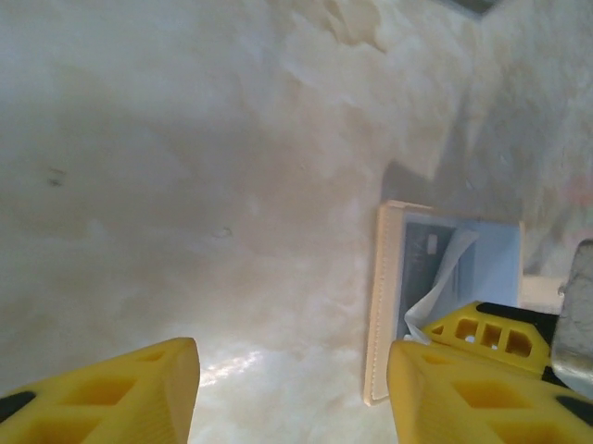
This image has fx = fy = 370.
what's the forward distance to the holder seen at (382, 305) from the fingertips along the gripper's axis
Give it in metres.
roughly 0.08 meters

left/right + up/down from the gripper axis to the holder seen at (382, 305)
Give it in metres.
right by 0.05 meters and down by 0.05 meters

